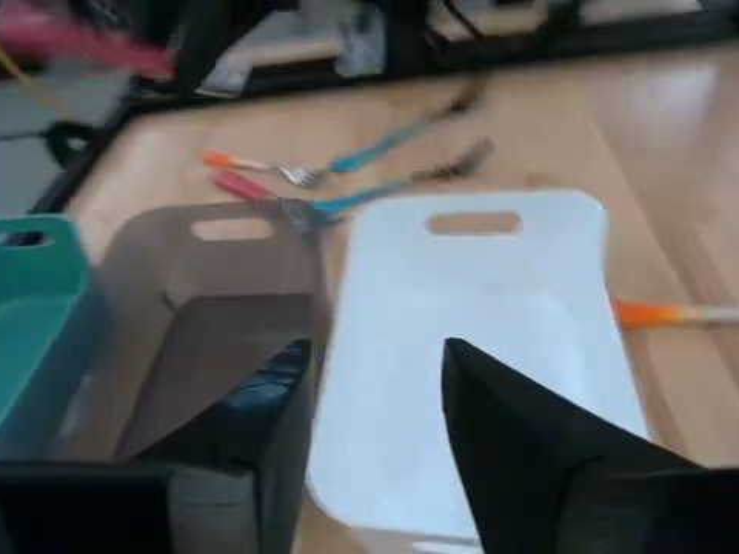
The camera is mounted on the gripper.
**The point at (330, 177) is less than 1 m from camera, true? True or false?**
true

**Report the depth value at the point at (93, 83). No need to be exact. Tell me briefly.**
The scene depth at the point at (93, 83) is 3.03 m.

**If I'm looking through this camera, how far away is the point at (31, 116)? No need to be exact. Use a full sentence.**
By my estimate, the point at (31, 116) is 2.81 m from the camera.

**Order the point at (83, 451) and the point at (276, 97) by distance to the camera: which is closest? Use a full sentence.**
Weighing the point at (83, 451) against the point at (276, 97) for camera distance, the nearer is the point at (83, 451).

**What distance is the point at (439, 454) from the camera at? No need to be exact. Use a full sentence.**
The point at (439, 454) has a depth from the camera of 0.27 m.

